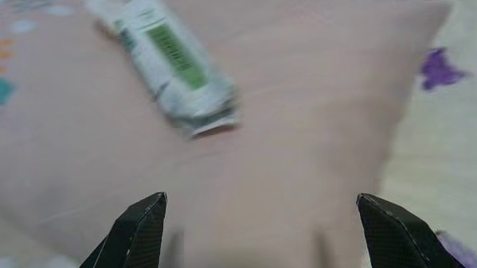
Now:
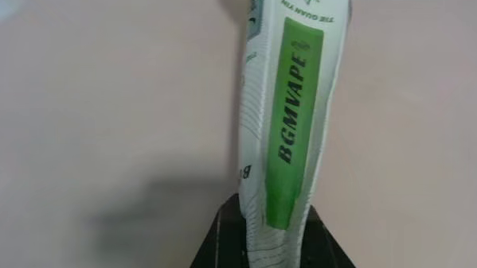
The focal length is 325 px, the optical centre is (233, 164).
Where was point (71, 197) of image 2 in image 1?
[81, 98]
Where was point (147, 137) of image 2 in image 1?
[117, 72]
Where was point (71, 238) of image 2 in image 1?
[81, 113]
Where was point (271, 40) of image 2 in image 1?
[169, 21]
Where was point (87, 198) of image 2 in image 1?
[88, 97]
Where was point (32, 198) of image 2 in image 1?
[63, 101]
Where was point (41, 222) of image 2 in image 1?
[68, 109]
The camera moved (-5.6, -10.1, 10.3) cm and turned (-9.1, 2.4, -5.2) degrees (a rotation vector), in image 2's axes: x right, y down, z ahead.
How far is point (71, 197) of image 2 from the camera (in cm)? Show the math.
Match in image 1: (81, 98)
Lens distortion: small
Corrected for the turn = (81, 98) rotated by (9.1, -2.4, 5.2) degrees = (65, 24)
Shift in y = 24 - 197 = -173 px
Pixels from centre = 24 - 164 = -140 px
Depth = (focal length * move down - pixels from centre * move ahead) / shift = (325 * (-10.1) - (-140) * 10.3) / (-173) = (-3282.5 - (-1442)) / (-173) = -1840.5 / (-173) = 10.6 cm
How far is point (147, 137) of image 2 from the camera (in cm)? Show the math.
Match in image 1: (117, 72)
Lens distortion: small
Corrected for the turn = (117, 72) rotated by (9.1, -2.4, 5.2) degrees = (105, -1)
Shift in y = -1 - 137 = -138 px
Pixels from centre = -1 - 164 = -165 px
Depth = (focal length * move down - pixels from centre * move ahead) / shift = (325 * (-10.1) - (-165) * 10.3) / (-138) = (-3282.5 - (-1699.5)) / (-138) = -1583 / (-138) = 11.5 cm
